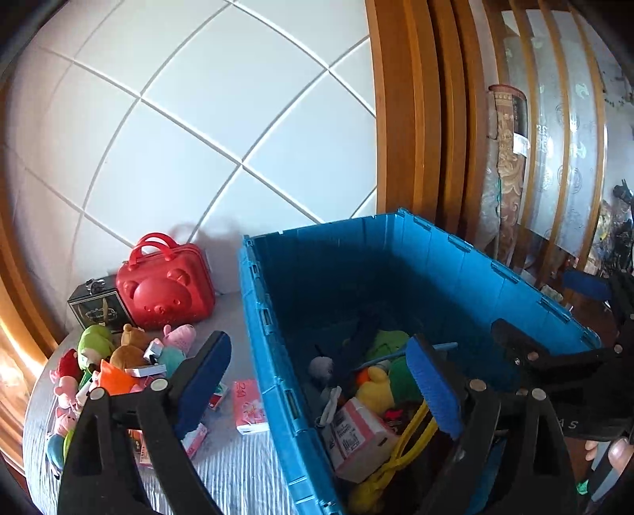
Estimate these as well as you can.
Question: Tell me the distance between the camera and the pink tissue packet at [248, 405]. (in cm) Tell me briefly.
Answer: I'd estimate 40.7 centimetres.

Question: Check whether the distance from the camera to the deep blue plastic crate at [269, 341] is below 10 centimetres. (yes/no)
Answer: No

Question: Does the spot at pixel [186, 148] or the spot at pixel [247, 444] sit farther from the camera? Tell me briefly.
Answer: It's the spot at pixel [186, 148].

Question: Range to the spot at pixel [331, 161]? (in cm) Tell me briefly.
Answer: I'd estimate 72.8 centimetres.

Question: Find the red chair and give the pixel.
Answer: I can't find the red chair in this picture.

